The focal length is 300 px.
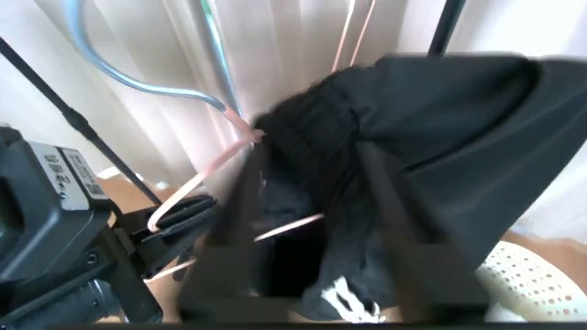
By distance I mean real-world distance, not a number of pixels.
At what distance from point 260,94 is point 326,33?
0.258m

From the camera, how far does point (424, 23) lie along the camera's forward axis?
54.9cm

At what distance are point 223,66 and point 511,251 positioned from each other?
107.2cm

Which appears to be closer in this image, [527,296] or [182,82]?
[182,82]

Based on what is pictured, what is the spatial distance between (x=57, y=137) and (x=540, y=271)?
1.908 m

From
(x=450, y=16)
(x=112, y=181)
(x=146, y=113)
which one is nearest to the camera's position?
(x=450, y=16)

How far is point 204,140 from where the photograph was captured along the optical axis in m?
1.068

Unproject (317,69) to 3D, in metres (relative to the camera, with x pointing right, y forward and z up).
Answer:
(0.059, 0.700, 0.227)

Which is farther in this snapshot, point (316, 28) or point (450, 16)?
point (316, 28)

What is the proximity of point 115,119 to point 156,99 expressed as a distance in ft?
1.024

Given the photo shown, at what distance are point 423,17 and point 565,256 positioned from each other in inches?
51.80

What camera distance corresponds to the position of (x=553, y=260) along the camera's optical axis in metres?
1.231

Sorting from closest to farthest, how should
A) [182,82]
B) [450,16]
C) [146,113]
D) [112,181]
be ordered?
[450,16] < [182,82] < [146,113] < [112,181]

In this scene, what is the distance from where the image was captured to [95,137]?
2.500ft

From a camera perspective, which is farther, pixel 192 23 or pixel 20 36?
pixel 20 36

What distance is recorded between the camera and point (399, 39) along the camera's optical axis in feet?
1.923

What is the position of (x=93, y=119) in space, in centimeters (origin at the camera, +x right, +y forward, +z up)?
(-72.7, 107.2, 16.7)

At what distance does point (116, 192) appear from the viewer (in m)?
1.567

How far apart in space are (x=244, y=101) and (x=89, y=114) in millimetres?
647

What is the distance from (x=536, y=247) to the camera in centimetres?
126.3

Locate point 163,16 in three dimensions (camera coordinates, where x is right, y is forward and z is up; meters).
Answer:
(-0.287, 0.655, 0.330)

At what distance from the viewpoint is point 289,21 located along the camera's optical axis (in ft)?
1.977

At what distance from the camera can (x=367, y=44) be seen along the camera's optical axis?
2.073 ft
